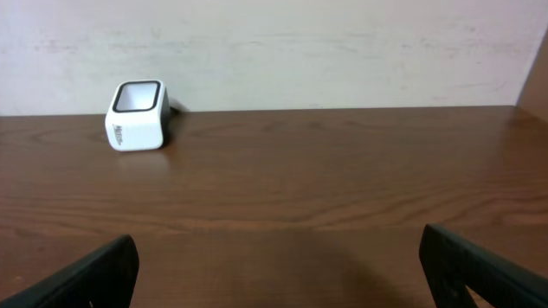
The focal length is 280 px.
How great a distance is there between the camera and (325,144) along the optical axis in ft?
1.580

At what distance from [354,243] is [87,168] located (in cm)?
40.6

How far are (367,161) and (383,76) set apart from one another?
24.0cm

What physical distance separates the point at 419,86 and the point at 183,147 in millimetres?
495

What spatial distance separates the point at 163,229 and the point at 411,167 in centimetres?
35.6

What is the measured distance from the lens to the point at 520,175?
40.3 cm

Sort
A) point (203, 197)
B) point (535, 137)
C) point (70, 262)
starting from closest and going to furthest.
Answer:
point (70, 262), point (203, 197), point (535, 137)

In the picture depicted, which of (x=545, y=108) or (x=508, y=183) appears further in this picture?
(x=545, y=108)

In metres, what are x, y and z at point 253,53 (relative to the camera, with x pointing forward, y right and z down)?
(0.553, -0.041, -0.199)

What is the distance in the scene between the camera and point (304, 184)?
391 millimetres

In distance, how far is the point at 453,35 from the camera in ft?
1.789

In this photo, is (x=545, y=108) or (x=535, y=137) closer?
(x=535, y=137)

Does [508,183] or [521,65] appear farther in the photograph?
[521,65]

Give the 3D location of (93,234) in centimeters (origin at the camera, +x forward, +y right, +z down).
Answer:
(31.8, -20.6, 9.2)

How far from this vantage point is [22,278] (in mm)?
271

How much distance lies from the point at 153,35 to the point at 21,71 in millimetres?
291

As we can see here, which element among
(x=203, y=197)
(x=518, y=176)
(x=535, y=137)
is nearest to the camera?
(x=203, y=197)

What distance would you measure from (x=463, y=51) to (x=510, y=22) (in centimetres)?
8.9

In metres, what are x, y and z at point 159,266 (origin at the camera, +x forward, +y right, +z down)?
(0.280, -0.115, 0.114)

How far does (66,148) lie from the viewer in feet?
1.590

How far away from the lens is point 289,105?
0.611 meters

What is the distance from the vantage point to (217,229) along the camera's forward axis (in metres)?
0.322

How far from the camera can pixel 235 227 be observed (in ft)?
1.065
